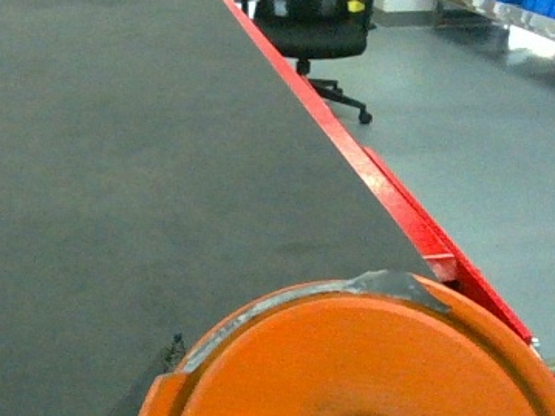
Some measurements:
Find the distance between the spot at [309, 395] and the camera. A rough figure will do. approx. 6 centimetres
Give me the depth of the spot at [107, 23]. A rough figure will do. approx. 120 centimetres
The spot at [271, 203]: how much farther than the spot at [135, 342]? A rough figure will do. approx. 18 centimetres
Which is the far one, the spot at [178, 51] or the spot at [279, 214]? the spot at [178, 51]
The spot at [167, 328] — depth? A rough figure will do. approx. 43 centimetres
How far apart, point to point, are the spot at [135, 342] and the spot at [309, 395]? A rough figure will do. approx. 38 centimetres
